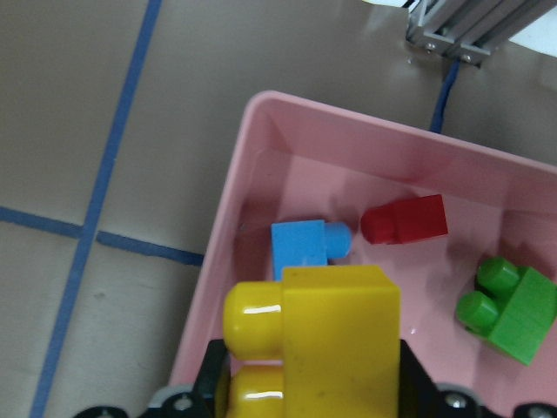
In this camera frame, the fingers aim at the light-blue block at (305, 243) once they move up.
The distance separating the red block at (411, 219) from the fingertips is 0.17 metres.
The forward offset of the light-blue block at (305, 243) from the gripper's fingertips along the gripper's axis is 0.13 metres.
